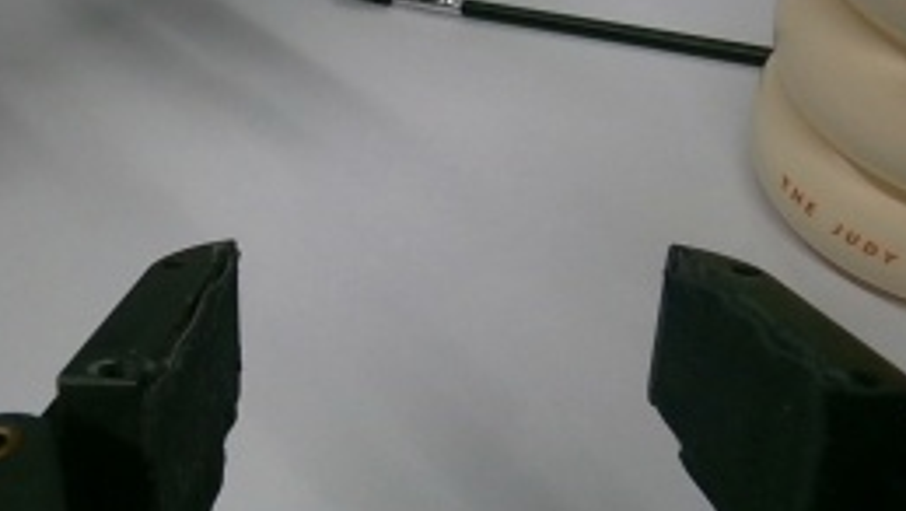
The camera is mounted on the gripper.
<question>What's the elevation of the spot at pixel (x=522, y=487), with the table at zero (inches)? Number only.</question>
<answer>0.0</answer>
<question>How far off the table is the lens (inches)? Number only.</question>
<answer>6.9</answer>
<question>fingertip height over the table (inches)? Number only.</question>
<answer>3.2</answer>
